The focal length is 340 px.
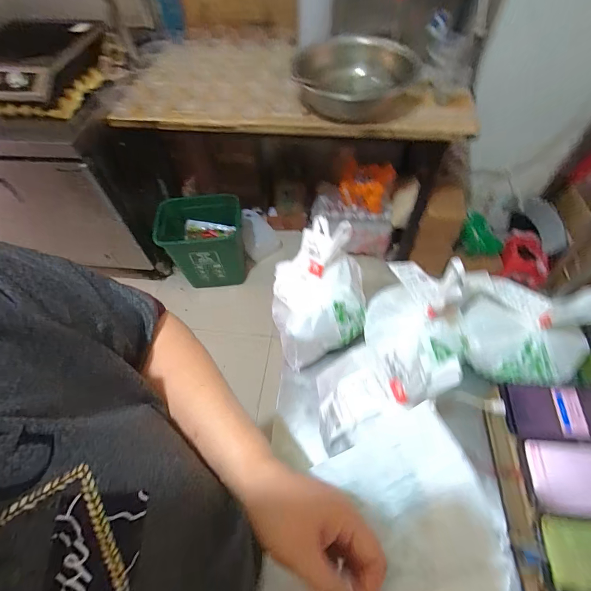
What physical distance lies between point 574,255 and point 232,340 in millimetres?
1462

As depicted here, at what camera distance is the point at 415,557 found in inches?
10.84

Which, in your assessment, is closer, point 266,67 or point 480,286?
point 480,286

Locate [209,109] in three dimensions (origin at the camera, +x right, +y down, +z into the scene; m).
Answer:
(-0.293, -0.633, 1.155)

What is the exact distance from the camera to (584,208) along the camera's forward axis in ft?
4.190

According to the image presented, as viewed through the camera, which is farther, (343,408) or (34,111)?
(34,111)

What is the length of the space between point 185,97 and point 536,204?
1403 mm

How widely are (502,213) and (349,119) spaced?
876 mm

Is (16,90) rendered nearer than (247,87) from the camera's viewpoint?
Yes

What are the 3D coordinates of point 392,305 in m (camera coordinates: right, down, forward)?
(0.165, 0.016, 0.577)

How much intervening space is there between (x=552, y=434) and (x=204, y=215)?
1.398 meters

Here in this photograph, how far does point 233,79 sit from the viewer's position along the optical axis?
3.889 feet

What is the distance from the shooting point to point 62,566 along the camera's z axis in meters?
0.174

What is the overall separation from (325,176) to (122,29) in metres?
0.985

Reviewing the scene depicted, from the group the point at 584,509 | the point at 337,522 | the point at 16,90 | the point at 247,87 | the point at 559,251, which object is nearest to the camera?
the point at 337,522

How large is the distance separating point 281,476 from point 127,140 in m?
1.776

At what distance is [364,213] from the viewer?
147.8 centimetres

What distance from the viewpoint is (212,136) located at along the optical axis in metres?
1.570

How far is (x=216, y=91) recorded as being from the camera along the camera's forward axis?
1.181 metres

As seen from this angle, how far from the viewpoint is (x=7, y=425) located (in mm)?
170

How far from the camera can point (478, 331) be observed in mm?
547

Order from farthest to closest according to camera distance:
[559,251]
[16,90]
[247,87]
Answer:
[559,251] > [247,87] > [16,90]

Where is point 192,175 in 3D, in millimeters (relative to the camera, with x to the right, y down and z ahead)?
(-548, -637, 1807)
